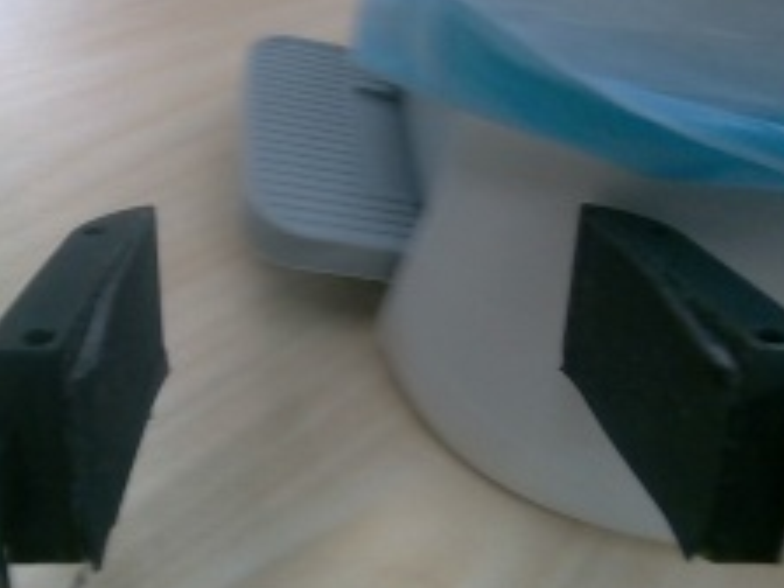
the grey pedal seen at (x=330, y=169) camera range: 18 cm
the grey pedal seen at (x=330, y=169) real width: 4 cm
